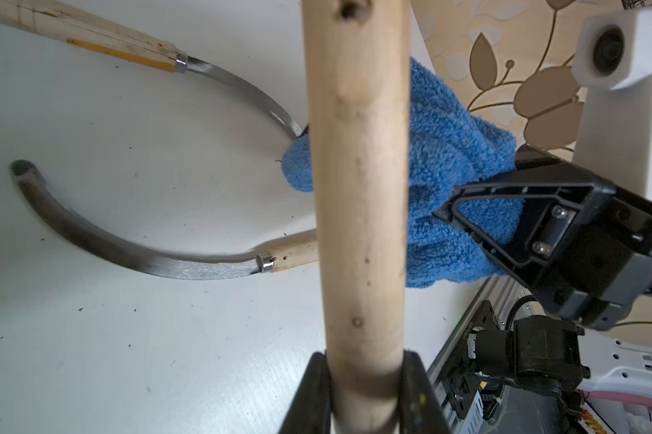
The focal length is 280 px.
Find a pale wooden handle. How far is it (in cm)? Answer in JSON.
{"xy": [141, 47], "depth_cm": 22.0}
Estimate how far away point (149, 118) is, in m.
0.23
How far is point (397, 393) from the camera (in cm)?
8.2
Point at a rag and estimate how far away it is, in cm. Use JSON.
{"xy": [461, 149], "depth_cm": 14.2}
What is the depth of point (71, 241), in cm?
17.9
